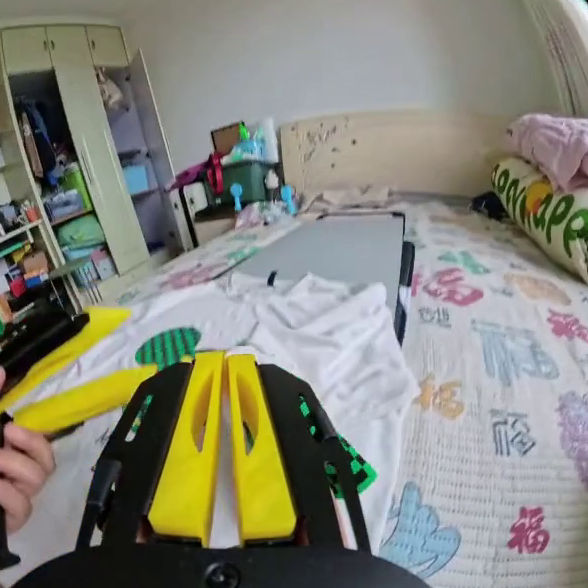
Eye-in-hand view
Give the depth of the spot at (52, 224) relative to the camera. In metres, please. That's 2.450 metres.
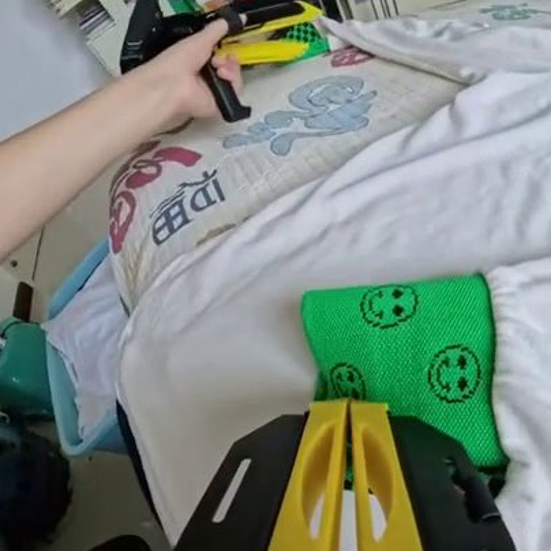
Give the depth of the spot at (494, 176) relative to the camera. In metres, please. That's 0.336 metres.
